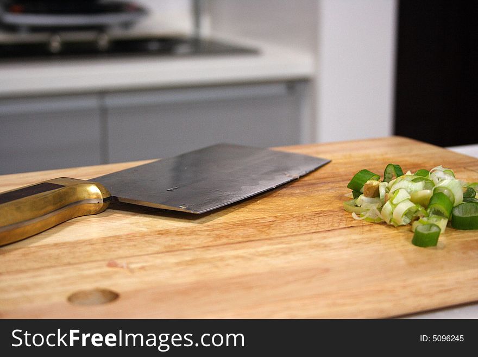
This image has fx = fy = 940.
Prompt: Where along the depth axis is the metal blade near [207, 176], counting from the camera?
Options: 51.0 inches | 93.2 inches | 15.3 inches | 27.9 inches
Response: 27.9 inches

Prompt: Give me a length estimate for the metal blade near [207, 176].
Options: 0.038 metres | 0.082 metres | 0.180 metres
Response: 0.180 metres

